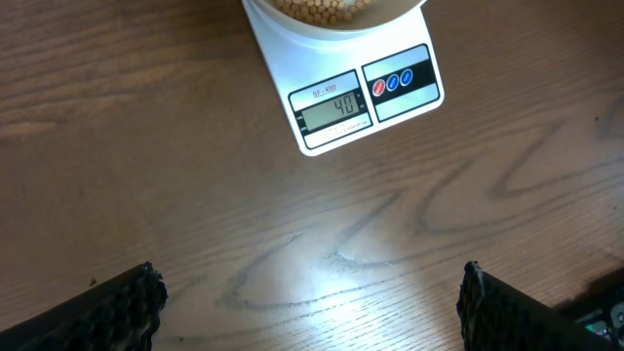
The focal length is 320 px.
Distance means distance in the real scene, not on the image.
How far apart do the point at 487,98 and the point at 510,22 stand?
0.081 meters

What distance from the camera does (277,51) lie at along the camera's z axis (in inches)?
10.95

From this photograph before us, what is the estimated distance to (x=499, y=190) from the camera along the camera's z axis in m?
0.337

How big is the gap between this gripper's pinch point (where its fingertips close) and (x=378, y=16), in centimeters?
21.7

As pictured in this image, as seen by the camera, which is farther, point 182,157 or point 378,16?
point 182,157

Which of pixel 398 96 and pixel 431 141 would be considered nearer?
pixel 398 96

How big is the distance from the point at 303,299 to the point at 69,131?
27.1 centimetres

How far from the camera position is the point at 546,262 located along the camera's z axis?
0.351 m

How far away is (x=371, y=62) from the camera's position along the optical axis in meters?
0.290

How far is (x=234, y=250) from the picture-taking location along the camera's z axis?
1.016 ft

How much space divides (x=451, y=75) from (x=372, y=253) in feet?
0.651

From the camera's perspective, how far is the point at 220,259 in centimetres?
30.9

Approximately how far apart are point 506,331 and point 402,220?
25.3 centimetres

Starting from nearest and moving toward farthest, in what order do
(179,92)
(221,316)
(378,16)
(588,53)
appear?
(378,16), (179,92), (221,316), (588,53)

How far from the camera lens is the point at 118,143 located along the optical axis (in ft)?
0.948

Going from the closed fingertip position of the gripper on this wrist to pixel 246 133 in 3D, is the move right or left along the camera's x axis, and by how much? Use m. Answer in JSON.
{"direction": "left", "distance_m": 0.065}

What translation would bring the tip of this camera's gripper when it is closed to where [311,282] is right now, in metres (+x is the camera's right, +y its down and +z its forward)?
(-0.003, 0.075, 0.226)

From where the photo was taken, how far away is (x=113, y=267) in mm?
298

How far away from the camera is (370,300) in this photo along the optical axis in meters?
0.330

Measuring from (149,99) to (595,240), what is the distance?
496 mm

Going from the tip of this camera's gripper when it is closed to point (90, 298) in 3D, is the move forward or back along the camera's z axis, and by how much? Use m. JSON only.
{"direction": "back", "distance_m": 0.026}

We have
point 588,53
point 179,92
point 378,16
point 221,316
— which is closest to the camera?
point 378,16

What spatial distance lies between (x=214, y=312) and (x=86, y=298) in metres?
0.271

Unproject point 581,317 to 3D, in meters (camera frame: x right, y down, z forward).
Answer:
(0.295, 0.157, 0.347)

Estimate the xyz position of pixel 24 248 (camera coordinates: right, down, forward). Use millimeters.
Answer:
(-266, 67, 287)

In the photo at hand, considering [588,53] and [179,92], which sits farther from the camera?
[588,53]

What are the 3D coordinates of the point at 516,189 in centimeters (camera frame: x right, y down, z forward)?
(21.7, 1.5, 33.9)
